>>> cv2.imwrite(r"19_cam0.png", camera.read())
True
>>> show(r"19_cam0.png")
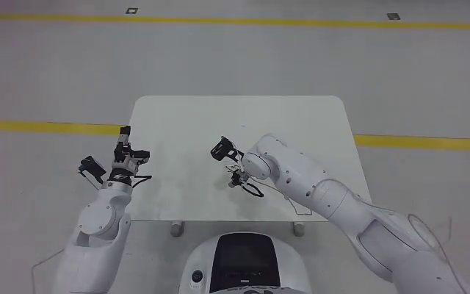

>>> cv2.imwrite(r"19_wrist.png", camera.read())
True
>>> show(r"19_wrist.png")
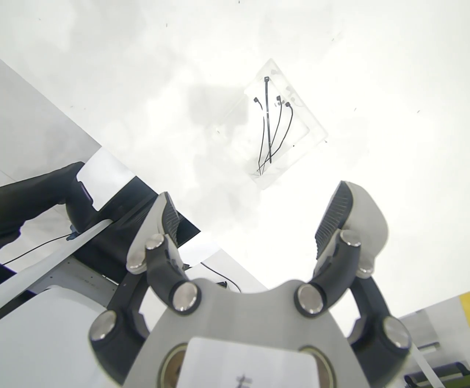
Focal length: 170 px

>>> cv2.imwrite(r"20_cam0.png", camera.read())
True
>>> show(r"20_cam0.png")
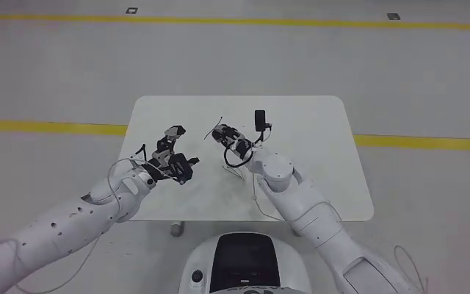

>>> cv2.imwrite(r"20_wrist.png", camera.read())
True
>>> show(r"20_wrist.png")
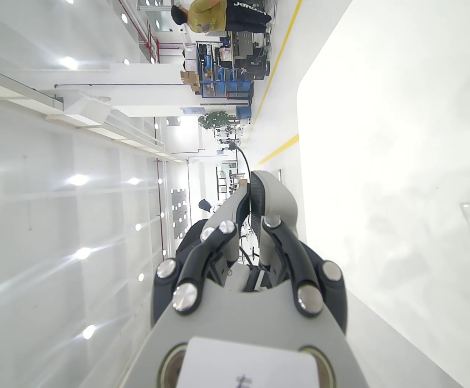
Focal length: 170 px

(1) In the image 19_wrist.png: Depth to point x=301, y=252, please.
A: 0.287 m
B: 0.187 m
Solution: A
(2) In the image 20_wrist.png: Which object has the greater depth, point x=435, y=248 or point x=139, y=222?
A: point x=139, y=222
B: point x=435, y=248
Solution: A
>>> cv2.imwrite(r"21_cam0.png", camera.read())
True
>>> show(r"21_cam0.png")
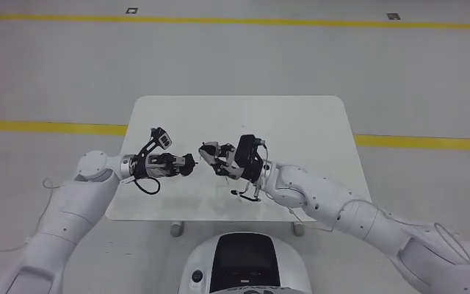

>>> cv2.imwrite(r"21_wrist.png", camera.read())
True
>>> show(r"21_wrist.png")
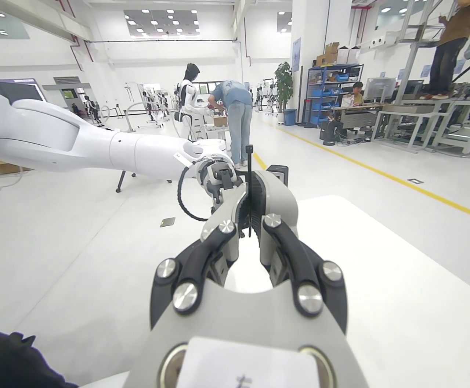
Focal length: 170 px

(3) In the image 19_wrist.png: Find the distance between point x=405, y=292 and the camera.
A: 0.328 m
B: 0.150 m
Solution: A
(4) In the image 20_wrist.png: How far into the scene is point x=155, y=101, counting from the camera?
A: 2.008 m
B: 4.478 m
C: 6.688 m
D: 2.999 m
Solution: B
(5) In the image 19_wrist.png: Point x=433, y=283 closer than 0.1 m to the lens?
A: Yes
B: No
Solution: B
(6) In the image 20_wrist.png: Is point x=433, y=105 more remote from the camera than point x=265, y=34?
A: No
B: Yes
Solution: A
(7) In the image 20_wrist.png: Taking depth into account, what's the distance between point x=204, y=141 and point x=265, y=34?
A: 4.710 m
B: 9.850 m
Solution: A
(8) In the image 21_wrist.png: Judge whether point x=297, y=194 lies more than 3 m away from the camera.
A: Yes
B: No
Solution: B
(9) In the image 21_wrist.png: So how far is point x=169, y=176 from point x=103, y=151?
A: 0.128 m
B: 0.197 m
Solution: A
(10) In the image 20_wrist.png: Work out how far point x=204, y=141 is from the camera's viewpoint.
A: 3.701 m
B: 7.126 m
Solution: B
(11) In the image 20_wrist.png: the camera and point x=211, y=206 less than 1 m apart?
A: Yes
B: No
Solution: B
